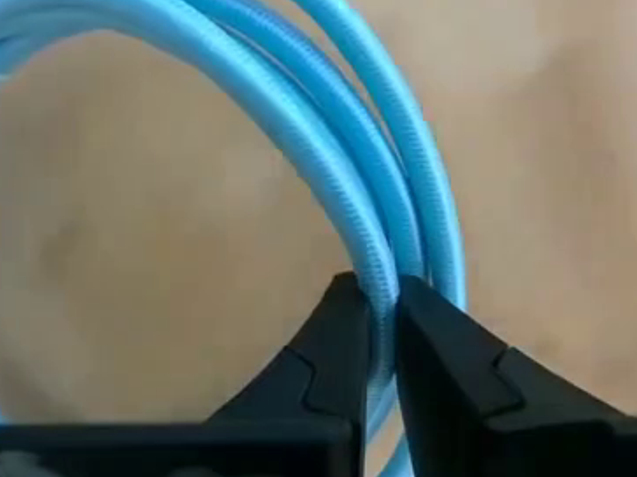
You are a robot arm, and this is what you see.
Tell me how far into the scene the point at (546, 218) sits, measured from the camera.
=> 0.136m
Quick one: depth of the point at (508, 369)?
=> 0.071m
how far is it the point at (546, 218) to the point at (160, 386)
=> 0.100m
